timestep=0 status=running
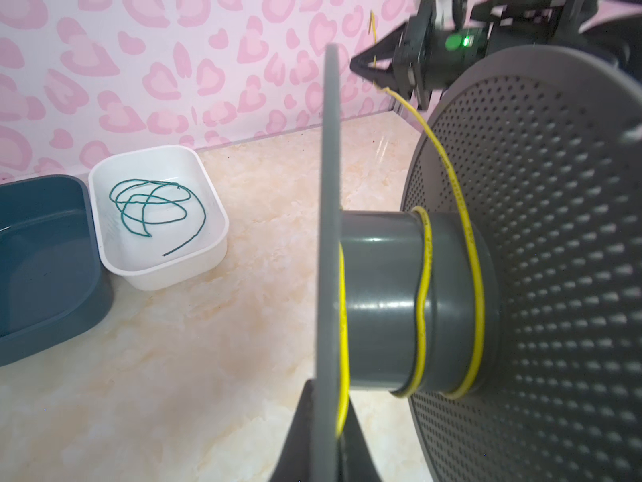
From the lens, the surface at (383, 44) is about 32.5 cm away.
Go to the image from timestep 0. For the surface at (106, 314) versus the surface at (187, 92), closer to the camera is the surface at (106, 314).
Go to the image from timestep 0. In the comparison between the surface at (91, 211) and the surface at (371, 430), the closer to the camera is the surface at (371, 430).
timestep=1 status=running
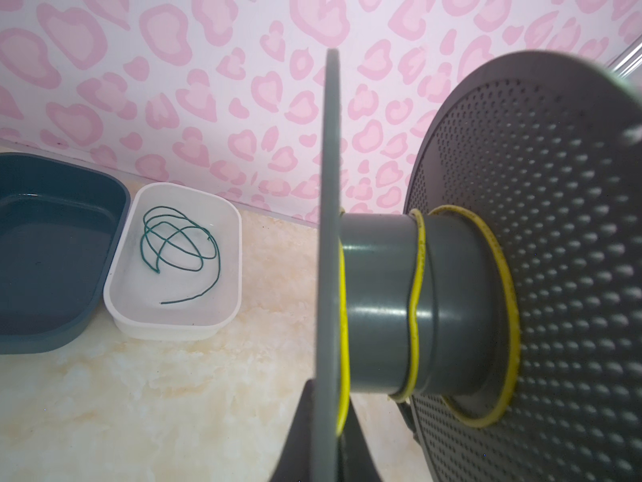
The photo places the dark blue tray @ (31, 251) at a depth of 36.0 cm.
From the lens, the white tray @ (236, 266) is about 44.3 cm away.
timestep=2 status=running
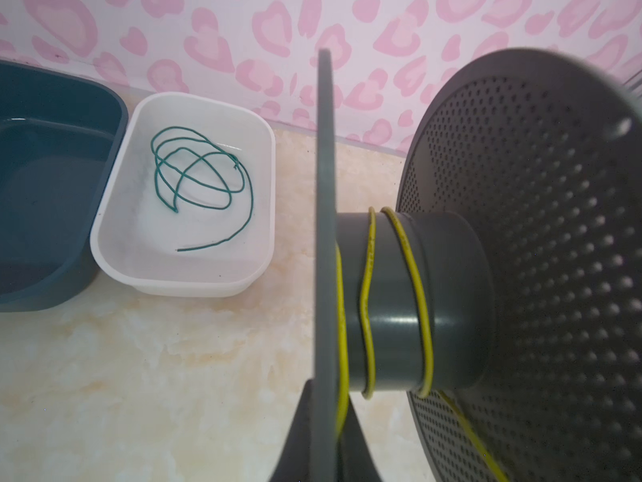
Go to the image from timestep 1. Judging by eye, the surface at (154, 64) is 42.2 cm from the camera.
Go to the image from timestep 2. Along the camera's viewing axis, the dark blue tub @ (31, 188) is 30.0 cm out.
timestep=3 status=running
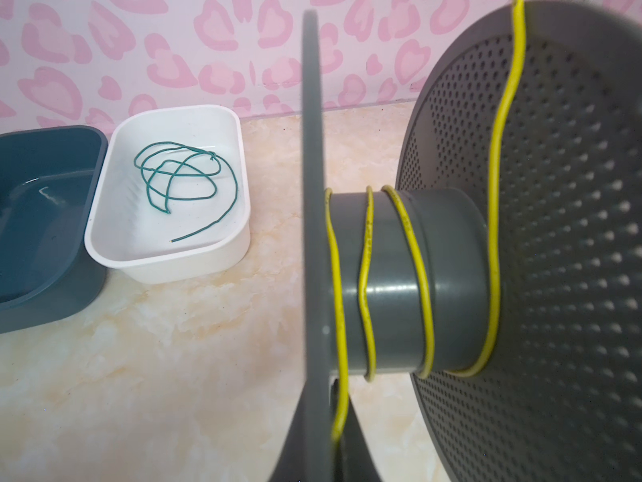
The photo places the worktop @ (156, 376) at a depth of 26.6 cm.
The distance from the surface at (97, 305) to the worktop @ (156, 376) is 10.9 cm.
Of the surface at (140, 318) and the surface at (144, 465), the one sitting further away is the surface at (140, 318).
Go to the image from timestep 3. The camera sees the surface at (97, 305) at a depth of 30.1 cm.
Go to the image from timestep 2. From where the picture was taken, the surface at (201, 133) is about 38.5 cm away.
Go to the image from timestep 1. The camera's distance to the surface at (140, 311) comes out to 38.1 cm.
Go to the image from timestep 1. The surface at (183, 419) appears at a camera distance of 33.8 cm.
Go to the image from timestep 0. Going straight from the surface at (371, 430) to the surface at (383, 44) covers 43.8 cm.
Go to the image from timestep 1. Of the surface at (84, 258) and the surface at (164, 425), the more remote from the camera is the surface at (84, 258).
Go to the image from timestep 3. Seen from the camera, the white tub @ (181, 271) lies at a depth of 29.2 cm.
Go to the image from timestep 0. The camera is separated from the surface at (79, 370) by 32.6 cm.
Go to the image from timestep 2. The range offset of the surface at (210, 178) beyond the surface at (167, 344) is 9.9 cm.
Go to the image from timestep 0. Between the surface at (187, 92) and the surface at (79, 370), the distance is 47.4 cm.
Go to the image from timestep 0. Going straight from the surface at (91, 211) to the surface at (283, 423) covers 37.4 cm.
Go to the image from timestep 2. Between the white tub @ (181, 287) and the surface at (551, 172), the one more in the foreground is the surface at (551, 172).
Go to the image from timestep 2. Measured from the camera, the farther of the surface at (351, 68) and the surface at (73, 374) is the surface at (351, 68).
